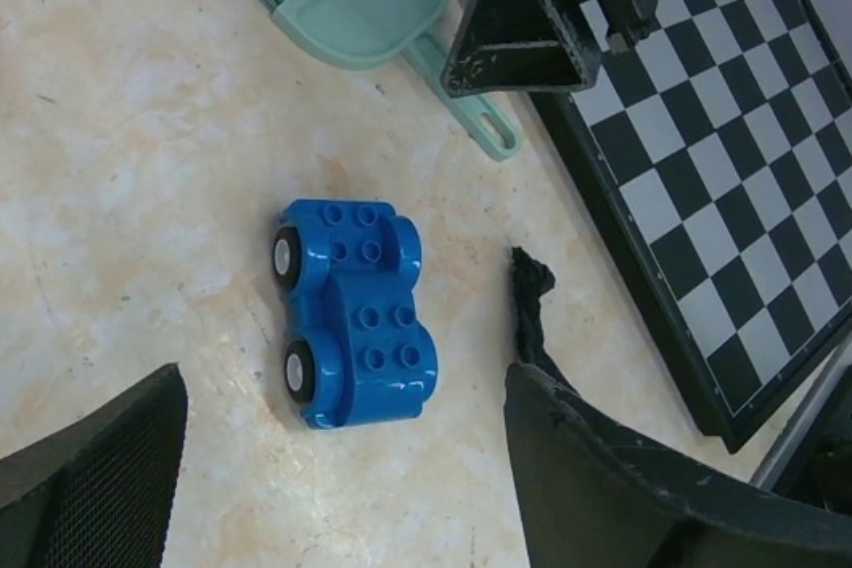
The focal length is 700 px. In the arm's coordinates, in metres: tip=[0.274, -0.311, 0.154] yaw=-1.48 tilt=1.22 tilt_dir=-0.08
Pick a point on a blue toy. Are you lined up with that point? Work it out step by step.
Blue toy: pixel (356, 314)
Spot straight below the gripper: (187, 441)
Error right in the image ≈ 0.052 m
Error up in the image ≈ 0.048 m
Image right, in the arm's axes = (cos(yaw), sin(yaw)) = (cos(-1.48), sin(-1.48)) = (0.091, -0.996)
Image up, in the arm's axes = (-sin(yaw), cos(yaw)) = (0.996, 0.091)
Move = error right * image right + error up * image up = 0.052 * (0.091, -0.996) + 0.048 * (0.996, 0.091) = (0.053, -0.047) m
Target = tip + move = (0.274, -0.311) + (0.053, -0.047) = (0.327, -0.358) m
Distance to move = sqrt(0.053^2 + (-0.047)^2) = 0.071 m
Lined up (within 0.02 m)? 0.071 >= 0.02, so no
